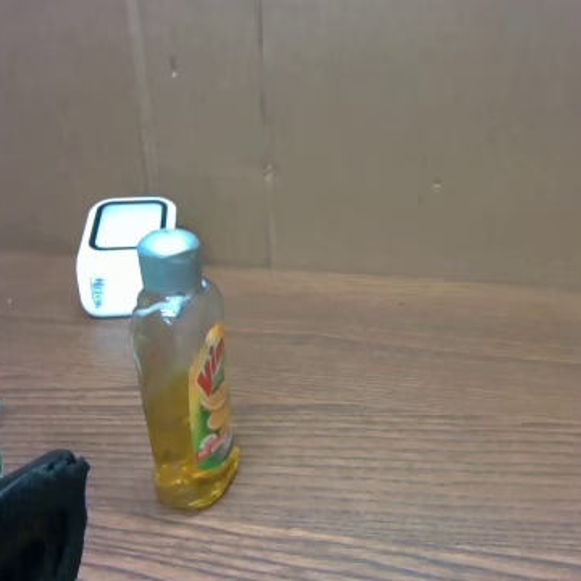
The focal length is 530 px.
* **the yellow bottle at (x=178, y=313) L/R of the fingertips:** left
* **the yellow bottle approach depth from the gripper tips:** 16.8 cm
